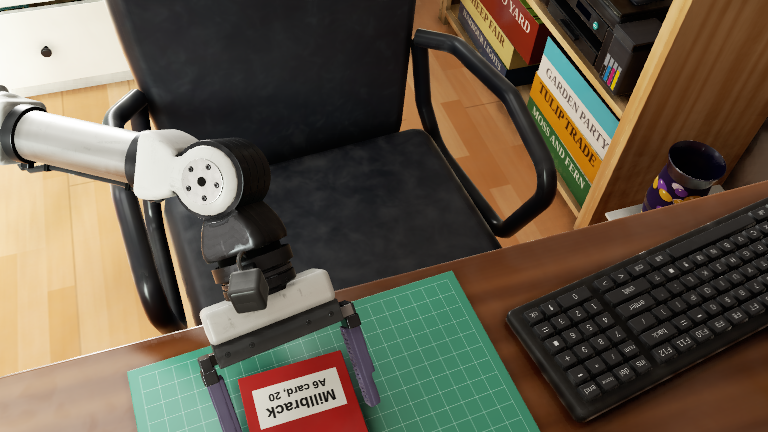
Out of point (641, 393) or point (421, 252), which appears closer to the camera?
point (641, 393)

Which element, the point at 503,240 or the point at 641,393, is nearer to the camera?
the point at 641,393

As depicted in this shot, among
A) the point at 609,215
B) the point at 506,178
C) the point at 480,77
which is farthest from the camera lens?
the point at 506,178

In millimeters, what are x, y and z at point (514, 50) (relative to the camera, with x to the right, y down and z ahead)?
(374, -475, 1943)

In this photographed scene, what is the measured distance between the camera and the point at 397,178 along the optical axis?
1.143 meters

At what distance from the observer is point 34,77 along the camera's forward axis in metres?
1.949

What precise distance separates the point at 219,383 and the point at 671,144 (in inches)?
51.84

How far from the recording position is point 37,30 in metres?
1.846

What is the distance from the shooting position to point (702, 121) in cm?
153.3

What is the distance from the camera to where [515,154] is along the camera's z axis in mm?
1969

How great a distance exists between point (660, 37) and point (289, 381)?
104.6 cm

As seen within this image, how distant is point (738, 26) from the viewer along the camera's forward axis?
131.7cm

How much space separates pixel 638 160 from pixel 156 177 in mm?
1275

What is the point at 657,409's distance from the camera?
2.237 ft

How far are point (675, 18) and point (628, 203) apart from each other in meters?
0.559

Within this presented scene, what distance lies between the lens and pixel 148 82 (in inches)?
39.40

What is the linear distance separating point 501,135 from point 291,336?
5.066 feet

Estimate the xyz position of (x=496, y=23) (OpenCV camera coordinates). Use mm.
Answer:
(333, -570, 2005)

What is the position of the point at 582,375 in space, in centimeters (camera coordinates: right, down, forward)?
(19.8, 15.9, 67.4)

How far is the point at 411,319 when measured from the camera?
0.729 meters

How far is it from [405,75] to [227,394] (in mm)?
751

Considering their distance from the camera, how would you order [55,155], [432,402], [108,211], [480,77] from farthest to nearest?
1. [108,211]
2. [480,77]
3. [432,402]
4. [55,155]

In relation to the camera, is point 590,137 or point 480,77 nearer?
point 480,77
